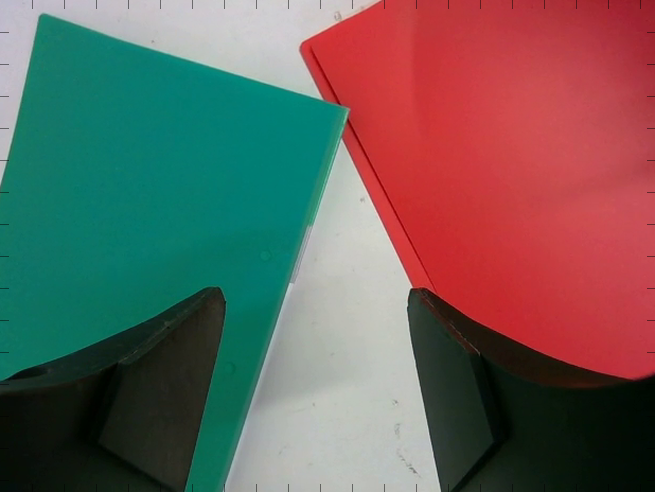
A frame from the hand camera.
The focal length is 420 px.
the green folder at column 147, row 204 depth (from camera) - 30.0 centimetres
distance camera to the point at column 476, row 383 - 8.0 centimetres
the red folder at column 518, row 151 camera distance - 28.2 centimetres
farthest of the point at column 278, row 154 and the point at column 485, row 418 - the point at column 278, row 154
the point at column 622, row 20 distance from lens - 26.9 centimetres
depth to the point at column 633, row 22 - 26.8 centimetres
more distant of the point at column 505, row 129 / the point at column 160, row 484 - the point at column 505, row 129
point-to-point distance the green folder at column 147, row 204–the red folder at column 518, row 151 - 26.4 centimetres
